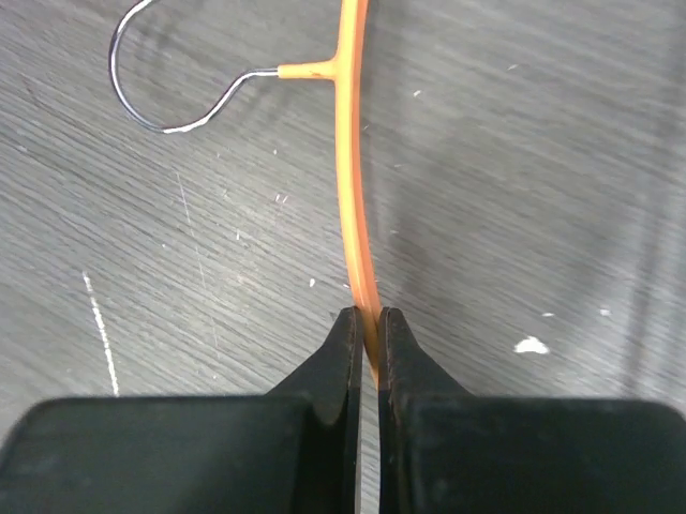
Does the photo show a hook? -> Yes.
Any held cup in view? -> No.
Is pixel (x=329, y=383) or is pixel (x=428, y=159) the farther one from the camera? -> Pixel (x=428, y=159) is further.
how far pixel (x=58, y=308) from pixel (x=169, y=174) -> Around 8.1 cm.
